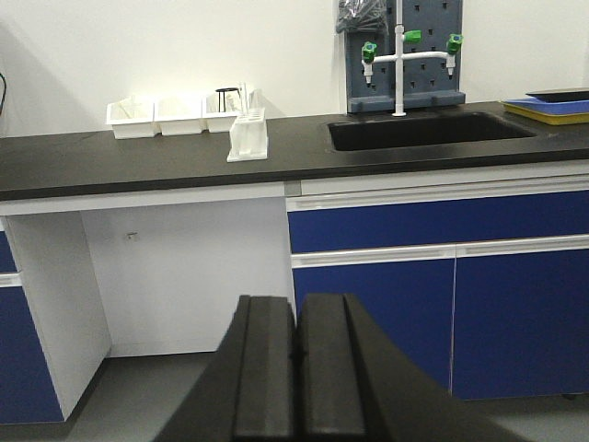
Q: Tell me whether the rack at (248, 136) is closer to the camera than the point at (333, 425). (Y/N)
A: N
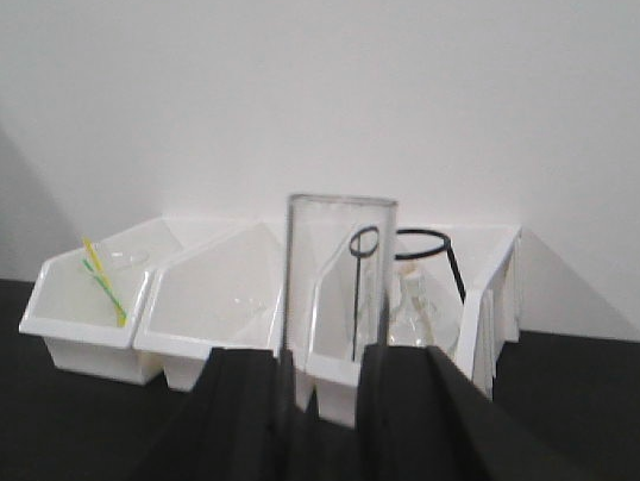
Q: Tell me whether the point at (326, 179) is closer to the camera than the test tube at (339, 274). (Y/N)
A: N
